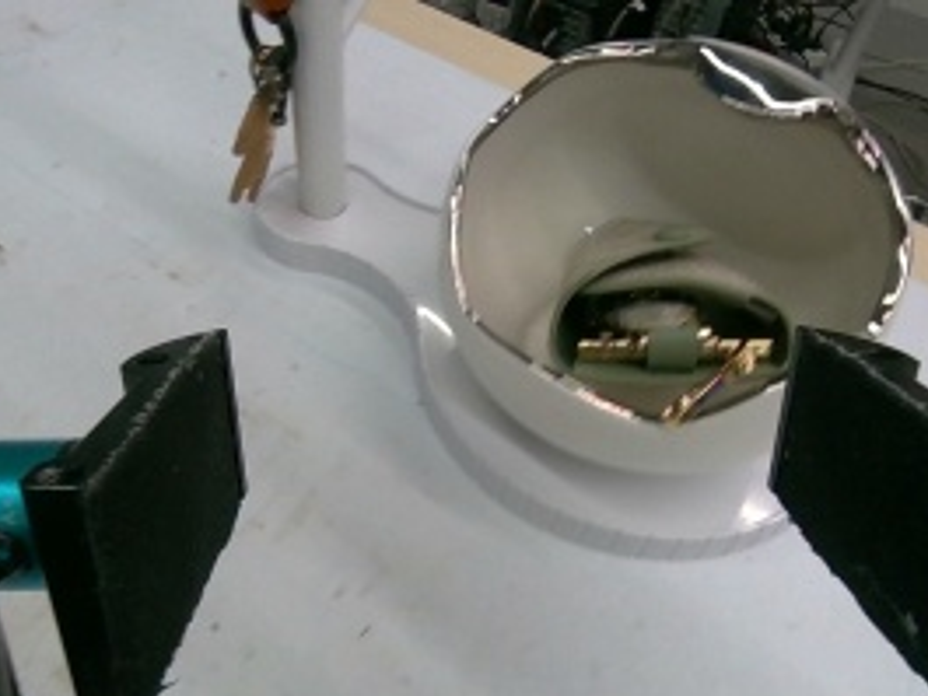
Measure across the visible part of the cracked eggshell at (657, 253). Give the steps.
True size: about 12.6 cm
Endpoints: (501, 410), (823, 88)
Size in the image = sqrt((823 - 501)^2 + (410 - 88)^2) = 455 px
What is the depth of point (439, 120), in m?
0.386
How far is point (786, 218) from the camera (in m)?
0.236
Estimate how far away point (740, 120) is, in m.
0.225
